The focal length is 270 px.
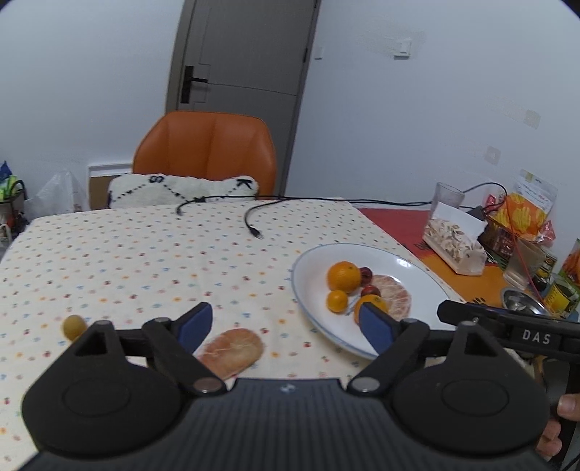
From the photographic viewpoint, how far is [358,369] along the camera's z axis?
239 mm

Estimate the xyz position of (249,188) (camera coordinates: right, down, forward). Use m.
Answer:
(-0.115, -0.163, 0.796)

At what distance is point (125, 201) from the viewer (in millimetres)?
685

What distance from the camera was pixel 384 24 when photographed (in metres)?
0.940

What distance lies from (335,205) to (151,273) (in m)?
0.444

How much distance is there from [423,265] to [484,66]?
0.811 meters

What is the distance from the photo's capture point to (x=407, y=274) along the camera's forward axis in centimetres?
35.8

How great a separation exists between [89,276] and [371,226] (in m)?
0.519

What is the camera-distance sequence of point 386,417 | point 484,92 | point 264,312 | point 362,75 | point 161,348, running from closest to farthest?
point 386,417 < point 161,348 < point 264,312 < point 484,92 < point 362,75

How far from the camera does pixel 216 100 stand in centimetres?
145.7

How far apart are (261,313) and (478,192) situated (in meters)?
0.846

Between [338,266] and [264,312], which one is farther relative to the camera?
[338,266]

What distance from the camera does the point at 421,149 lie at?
942mm

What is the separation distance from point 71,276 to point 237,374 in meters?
0.250

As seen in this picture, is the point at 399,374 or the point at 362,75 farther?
the point at 362,75

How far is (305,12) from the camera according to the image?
1.336 metres

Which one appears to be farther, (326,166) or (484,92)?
(326,166)

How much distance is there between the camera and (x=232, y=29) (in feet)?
4.072

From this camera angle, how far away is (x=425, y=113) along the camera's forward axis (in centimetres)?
89.2

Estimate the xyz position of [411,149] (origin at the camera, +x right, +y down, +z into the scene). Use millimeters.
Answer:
(509, -386, 988)

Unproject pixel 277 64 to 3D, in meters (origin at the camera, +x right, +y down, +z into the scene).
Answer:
(-0.072, -1.161, 1.486)

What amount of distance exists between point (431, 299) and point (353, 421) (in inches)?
12.79

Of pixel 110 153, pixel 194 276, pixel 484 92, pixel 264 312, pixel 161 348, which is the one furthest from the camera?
pixel 110 153
